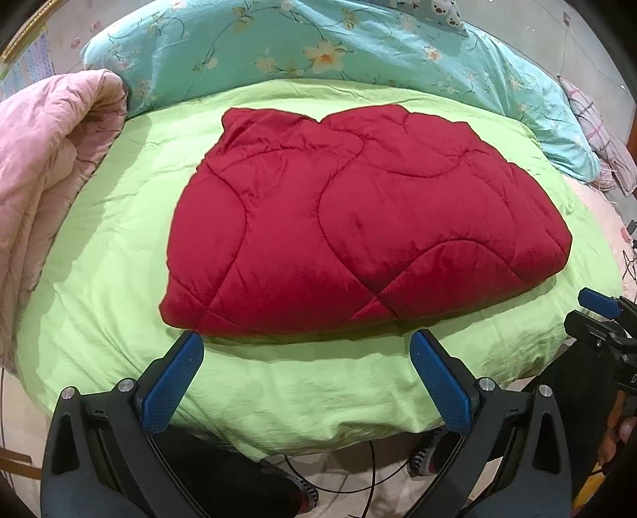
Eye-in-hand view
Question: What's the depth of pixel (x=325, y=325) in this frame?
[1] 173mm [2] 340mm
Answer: 1

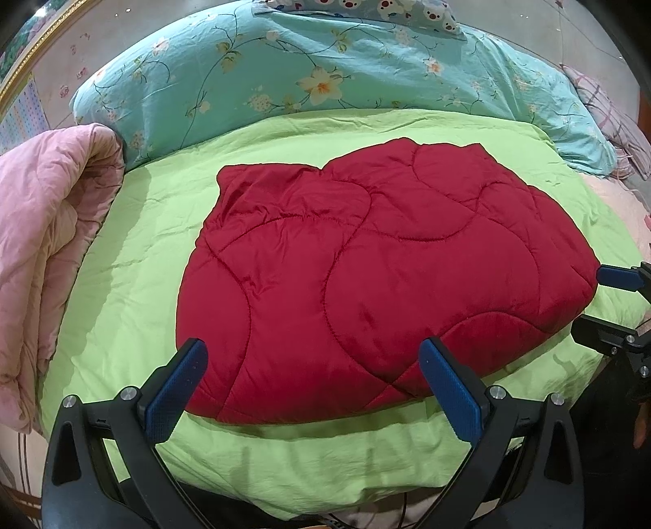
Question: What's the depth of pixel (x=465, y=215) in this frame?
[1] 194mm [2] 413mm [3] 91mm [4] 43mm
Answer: 1

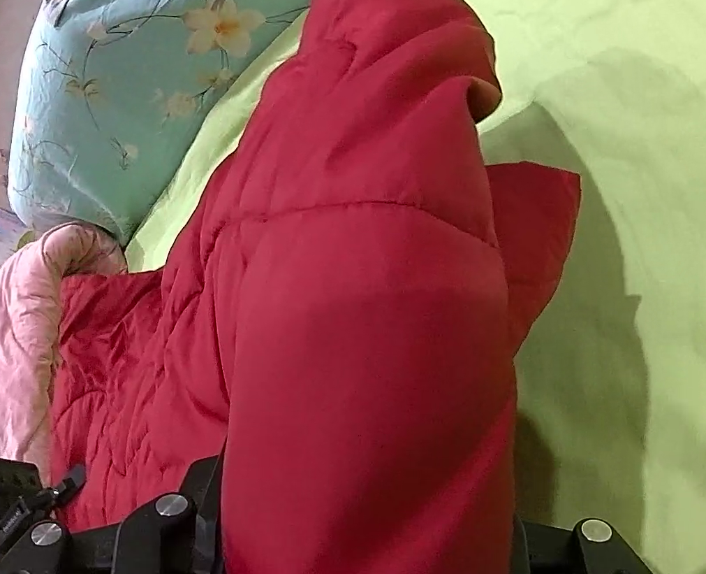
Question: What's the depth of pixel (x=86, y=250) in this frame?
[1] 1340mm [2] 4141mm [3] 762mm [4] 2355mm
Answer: 3

